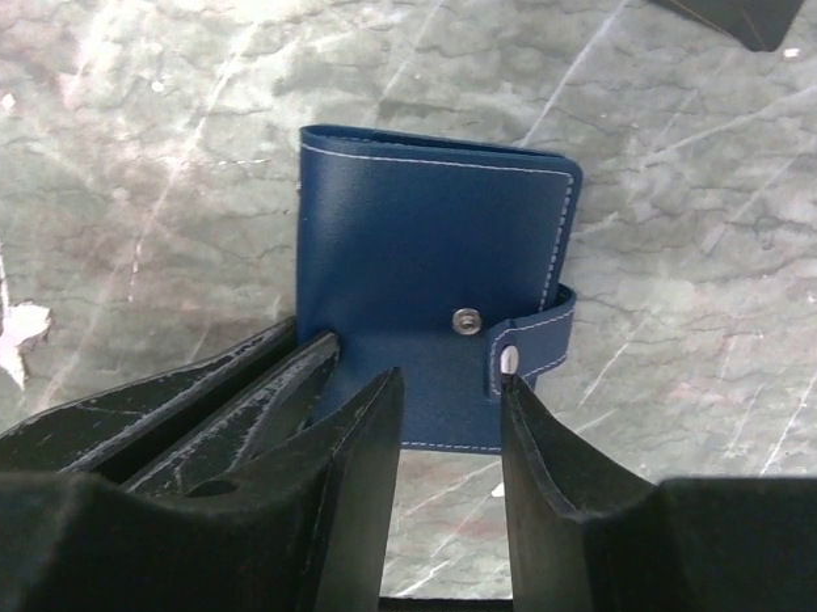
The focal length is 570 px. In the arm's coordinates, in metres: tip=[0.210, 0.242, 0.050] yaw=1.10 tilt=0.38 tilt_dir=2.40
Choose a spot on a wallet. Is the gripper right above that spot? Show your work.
Wallet: pixel (434, 215)
Going straight down, the gripper lands at: (442, 329)
Error right in the picture ~ -0.002 m
Error up in the picture ~ 0.036 m
Picture right, in the arm's axes = (cos(yaw), sin(yaw)) = (cos(1.10), sin(1.10)) = (0.454, 0.891)
Picture up, in the arm's axes = (-sin(yaw), cos(yaw)) = (-0.891, 0.454)
Move = error right * picture right + error up * picture up = -0.002 * (0.454, 0.891) + 0.036 * (-0.891, 0.454) = (-0.033, 0.015) m
Target = tip + move = (0.210, 0.242) + (-0.033, 0.015) = (0.177, 0.257) m
Length of the move = sqrt((-0.033)**2 + 0.015**2) = 0.036 m
Lined up (within 0.02 m)? 0.036 >= 0.02, so no
